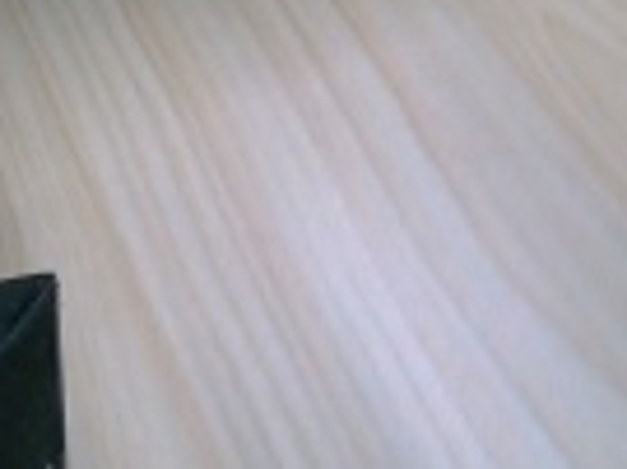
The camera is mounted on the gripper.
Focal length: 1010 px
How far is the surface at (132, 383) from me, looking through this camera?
Roughly 21.7 cm from the viewpoint.
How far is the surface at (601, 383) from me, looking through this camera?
Roughly 21.6 cm from the viewpoint.
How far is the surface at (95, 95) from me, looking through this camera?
Roughly 26.1 cm from the viewpoint.
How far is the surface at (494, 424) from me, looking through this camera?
Roughly 21.1 cm from the viewpoint.
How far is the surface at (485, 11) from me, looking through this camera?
Roughly 27.6 cm from the viewpoint.
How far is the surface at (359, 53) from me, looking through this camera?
Roughly 26.8 cm from the viewpoint.
